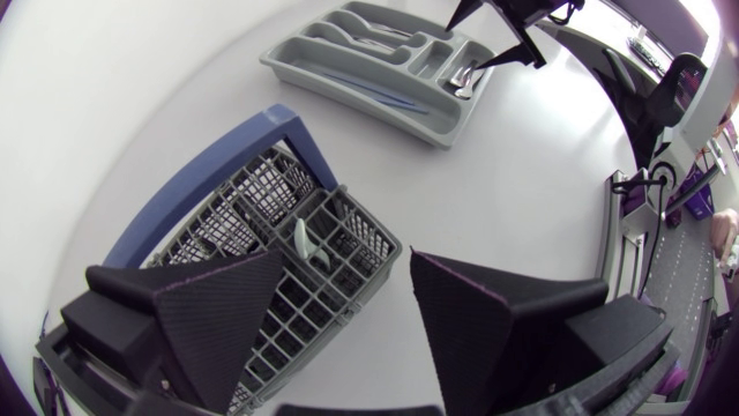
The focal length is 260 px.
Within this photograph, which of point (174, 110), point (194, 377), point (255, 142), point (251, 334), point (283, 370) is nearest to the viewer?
point (194, 377)

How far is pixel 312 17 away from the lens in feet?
1.880

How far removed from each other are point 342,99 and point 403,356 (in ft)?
1.157

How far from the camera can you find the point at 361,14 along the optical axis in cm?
50.9

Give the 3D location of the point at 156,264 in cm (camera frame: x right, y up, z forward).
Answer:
(-17.7, -6.6, 17.2)

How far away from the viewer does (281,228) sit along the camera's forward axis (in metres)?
0.178

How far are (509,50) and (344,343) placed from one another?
413mm

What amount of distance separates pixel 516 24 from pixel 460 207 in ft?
0.840

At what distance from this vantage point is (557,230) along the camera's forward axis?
0.276 metres

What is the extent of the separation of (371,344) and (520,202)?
0.837 ft

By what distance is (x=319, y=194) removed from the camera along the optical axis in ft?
0.610

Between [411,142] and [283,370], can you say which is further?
[411,142]

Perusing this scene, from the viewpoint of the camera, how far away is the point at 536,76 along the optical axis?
0.418 m

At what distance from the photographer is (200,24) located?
454 mm

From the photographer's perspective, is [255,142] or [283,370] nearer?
[255,142]

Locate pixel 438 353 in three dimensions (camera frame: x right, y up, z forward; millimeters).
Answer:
(27, -56, 74)

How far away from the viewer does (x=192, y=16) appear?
42.3 centimetres

